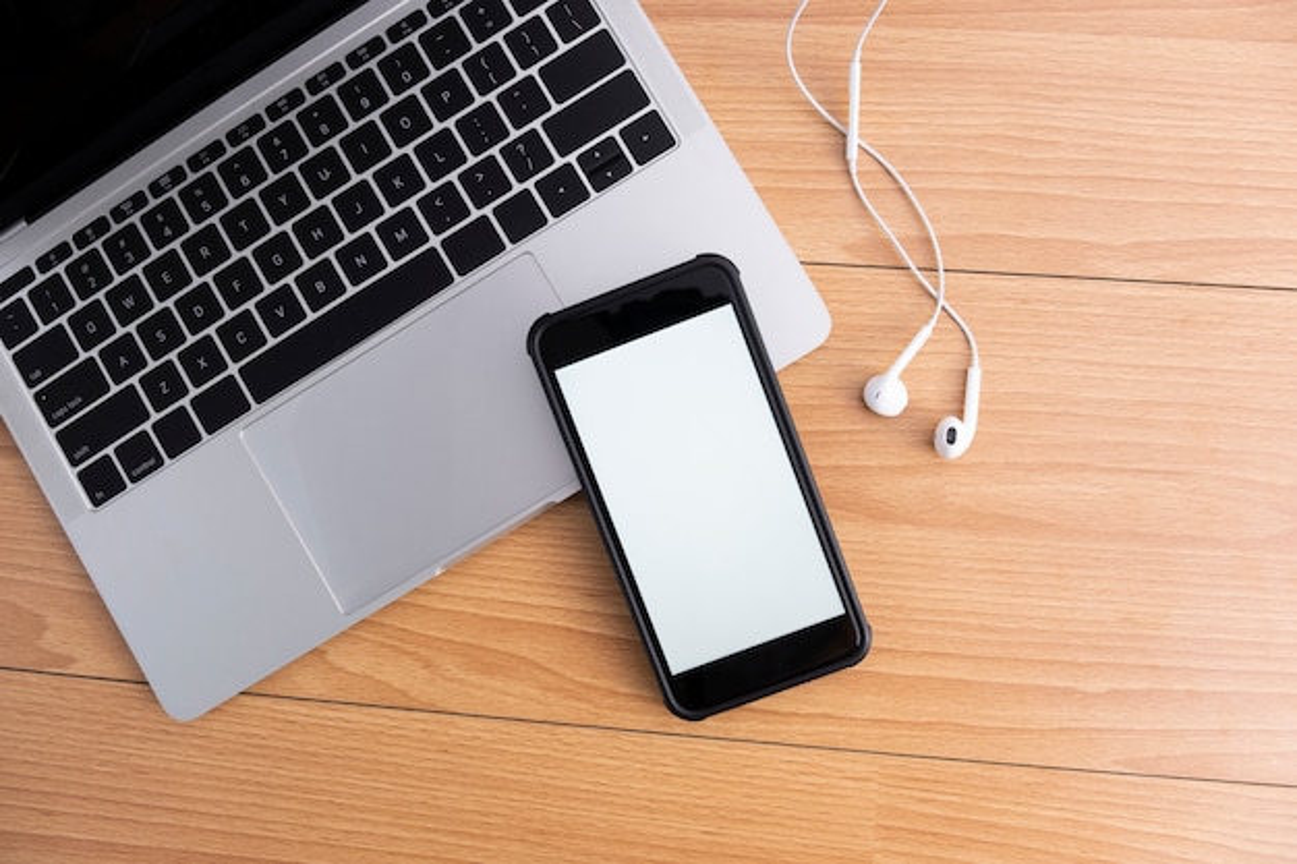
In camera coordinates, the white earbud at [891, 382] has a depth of 74.0 cm.
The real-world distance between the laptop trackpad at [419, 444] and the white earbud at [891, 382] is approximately 18.3 cm.
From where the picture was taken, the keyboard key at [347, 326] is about 73.6 cm away.
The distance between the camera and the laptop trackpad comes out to 73.9 cm.
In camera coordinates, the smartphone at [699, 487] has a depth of 73.1 cm.
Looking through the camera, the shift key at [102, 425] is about 74.2 cm away.
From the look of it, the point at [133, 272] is 74.4 cm from the camera.
